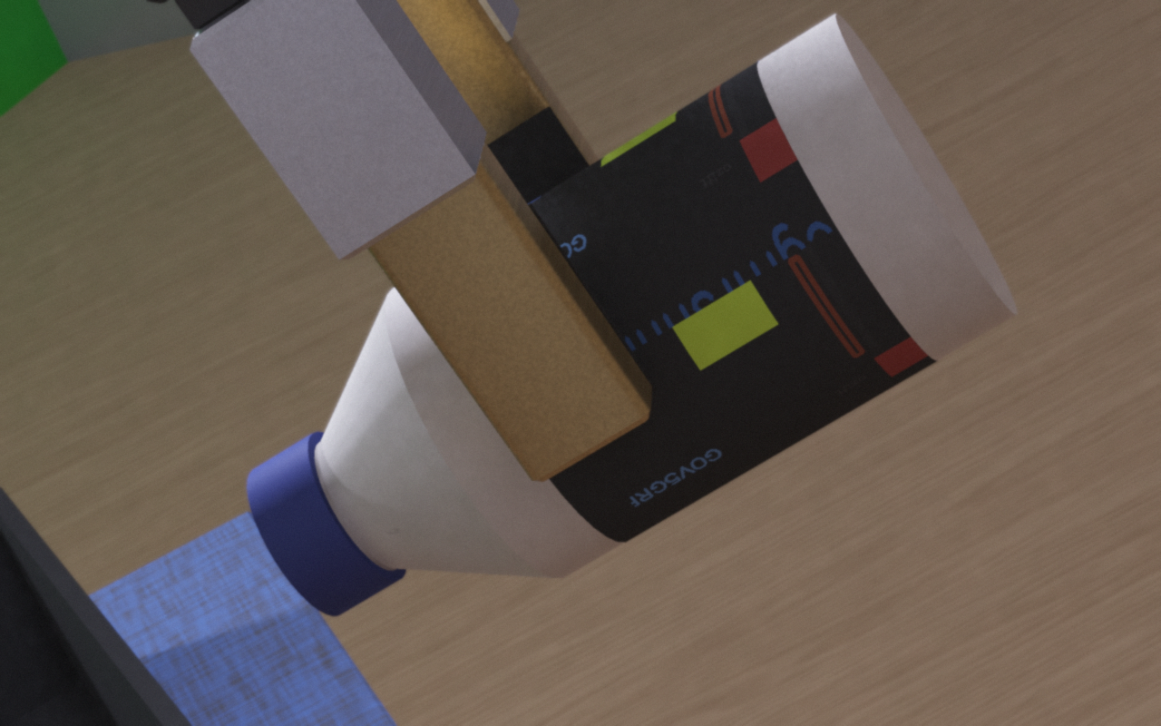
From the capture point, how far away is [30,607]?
3.975 feet

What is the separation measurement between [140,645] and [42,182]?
3.434 meters

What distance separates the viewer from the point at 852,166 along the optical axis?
414 mm

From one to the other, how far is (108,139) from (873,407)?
2.280 meters

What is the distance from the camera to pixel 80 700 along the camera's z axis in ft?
3.987

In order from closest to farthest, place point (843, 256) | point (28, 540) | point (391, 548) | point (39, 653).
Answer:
point (843, 256) < point (391, 548) < point (28, 540) < point (39, 653)

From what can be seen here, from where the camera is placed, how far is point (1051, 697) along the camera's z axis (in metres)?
2.175

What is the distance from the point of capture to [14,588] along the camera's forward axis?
1.206 m

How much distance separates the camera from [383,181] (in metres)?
0.388

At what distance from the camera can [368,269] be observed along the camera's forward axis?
3.619m

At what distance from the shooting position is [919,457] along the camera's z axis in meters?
2.602

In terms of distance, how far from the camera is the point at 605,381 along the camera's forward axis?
0.409m

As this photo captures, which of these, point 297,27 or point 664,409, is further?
point 664,409

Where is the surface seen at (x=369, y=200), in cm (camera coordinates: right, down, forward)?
(-3.1, -2.4, 38.9)

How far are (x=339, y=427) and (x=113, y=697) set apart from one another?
65.4cm

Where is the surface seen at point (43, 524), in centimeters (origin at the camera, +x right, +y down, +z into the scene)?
(-66.3, 19.9, 327.4)

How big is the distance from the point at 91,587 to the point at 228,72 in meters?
2.741

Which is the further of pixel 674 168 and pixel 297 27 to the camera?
pixel 674 168

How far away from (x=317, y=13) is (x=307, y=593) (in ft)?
0.388

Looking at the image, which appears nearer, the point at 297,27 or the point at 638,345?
the point at 297,27

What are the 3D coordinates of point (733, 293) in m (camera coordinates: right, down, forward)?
(0.024, -0.011, 0.419)

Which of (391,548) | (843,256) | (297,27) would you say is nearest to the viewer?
(297,27)

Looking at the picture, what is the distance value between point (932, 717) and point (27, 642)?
115.1cm
